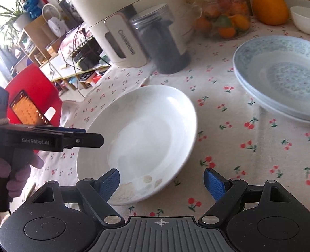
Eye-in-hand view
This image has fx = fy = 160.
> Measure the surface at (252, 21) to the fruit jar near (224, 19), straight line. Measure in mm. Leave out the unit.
120
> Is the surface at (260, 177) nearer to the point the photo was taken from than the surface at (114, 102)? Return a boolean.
True
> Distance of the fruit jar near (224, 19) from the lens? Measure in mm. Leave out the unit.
263
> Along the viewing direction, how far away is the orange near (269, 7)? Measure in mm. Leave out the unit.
233
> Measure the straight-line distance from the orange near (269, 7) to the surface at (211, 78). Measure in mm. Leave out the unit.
258
